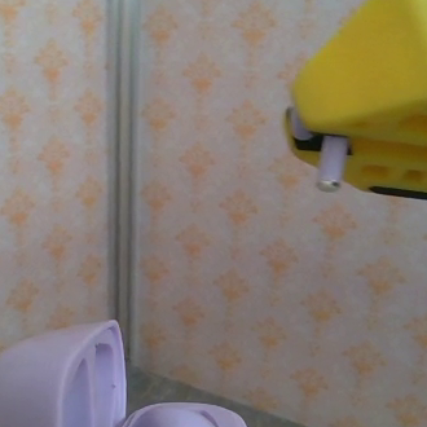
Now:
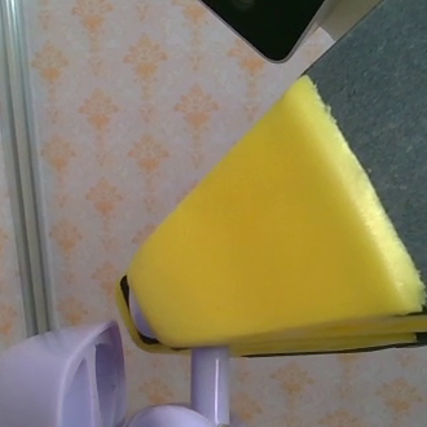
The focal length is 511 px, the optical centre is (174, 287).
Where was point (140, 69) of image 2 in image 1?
[247, 35]
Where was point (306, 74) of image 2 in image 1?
moved
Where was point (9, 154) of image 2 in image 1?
[112, 112]
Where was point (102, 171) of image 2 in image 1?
[198, 134]
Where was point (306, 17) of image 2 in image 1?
moved
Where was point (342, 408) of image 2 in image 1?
[412, 394]
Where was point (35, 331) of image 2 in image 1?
[116, 285]
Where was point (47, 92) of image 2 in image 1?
[154, 54]
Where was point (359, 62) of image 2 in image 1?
out of view
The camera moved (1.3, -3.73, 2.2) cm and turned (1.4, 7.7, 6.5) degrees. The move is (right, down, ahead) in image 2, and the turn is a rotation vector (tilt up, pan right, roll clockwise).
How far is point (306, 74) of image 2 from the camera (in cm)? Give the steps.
Same point in image 1: it moved, so can't triangulate
Depth by eye: about 6.8 cm
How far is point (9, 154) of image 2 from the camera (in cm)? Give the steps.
Same point in image 1: (112, 112)
Lens distortion: small
With the camera's turn undone = (112, 112) rotated by (-1.4, -7.7, -6.5) degrees = (22, 133)
Parallax in y = 133 - 154 = -21 px
Pixels from centre = 133 - 287 = -154 px
Depth = (focal length * move down - pixels from centre * move ahead) / parallax = (511 * (-3.73) - (-154) * 2.2) / (-21) = (-1906.03 - (-338.8)) / (-21) = -1567.23 / (-21) = 74.6 cm
